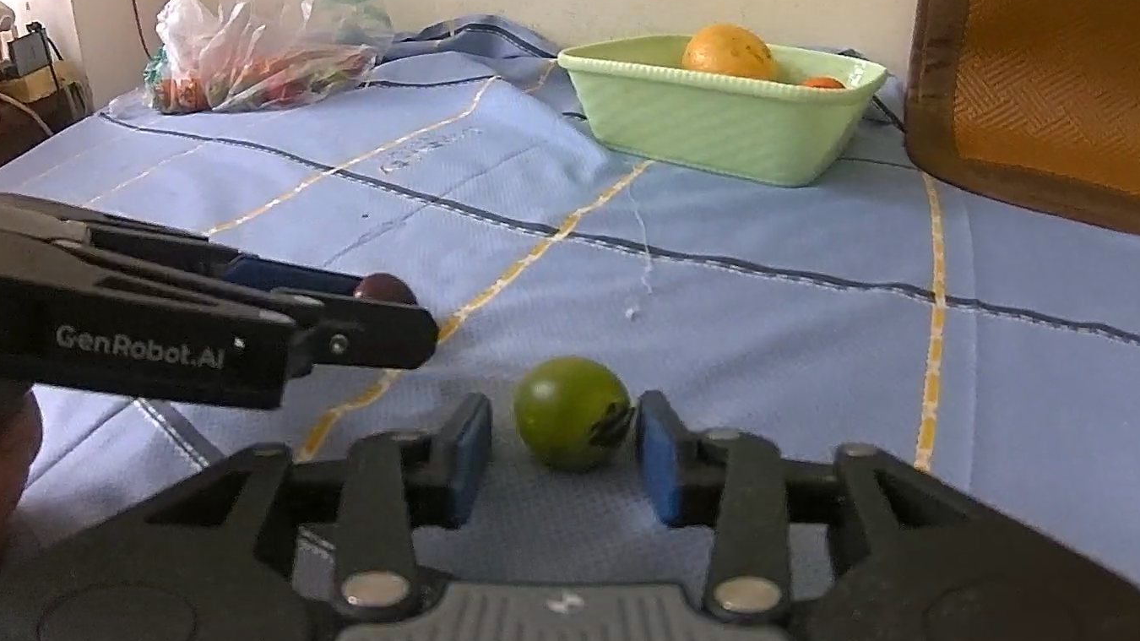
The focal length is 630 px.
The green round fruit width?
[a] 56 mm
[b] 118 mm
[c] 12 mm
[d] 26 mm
d
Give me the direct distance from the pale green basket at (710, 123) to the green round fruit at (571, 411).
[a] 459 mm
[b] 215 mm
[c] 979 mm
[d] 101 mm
b
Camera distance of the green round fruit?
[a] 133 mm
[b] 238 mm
a
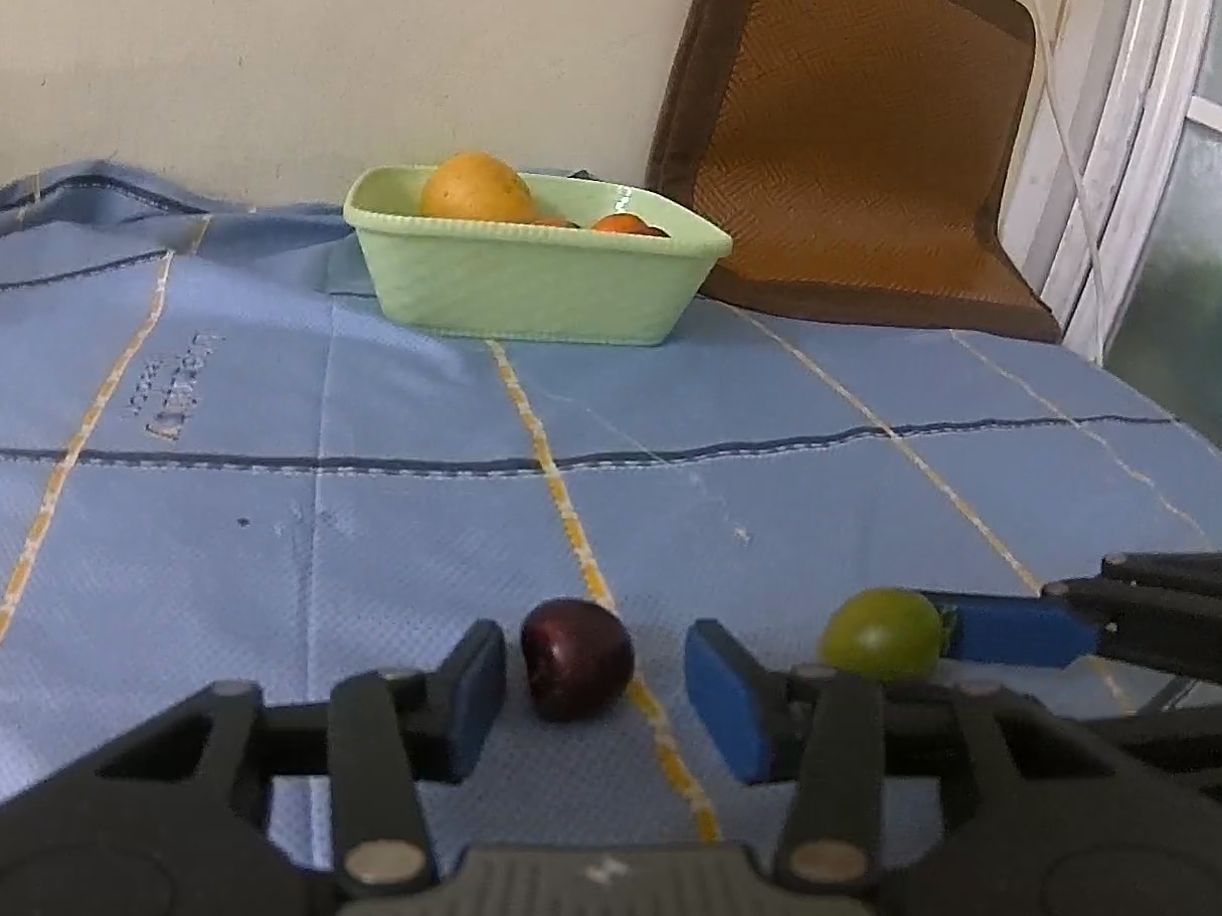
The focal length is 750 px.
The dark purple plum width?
23 mm
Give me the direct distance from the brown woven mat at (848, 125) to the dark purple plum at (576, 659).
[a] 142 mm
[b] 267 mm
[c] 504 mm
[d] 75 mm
c
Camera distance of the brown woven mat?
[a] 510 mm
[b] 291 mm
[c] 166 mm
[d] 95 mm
a
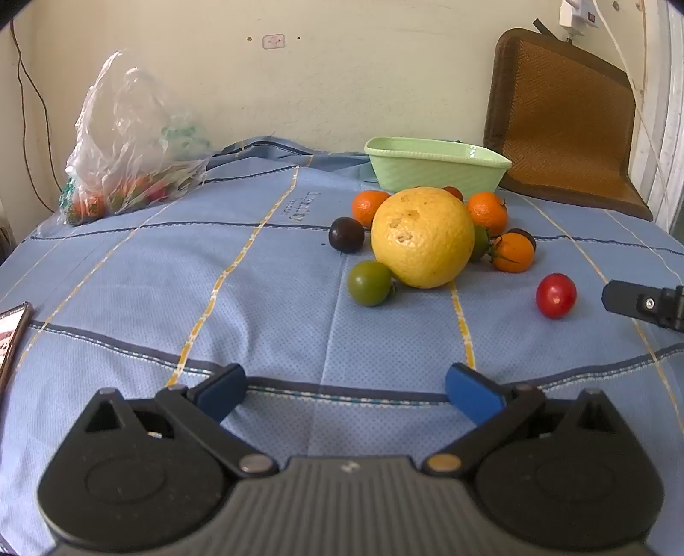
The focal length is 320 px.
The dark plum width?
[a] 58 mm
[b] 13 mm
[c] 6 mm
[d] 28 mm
d
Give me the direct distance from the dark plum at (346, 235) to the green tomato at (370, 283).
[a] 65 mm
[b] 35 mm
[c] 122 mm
a
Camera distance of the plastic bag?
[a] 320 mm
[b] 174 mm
a
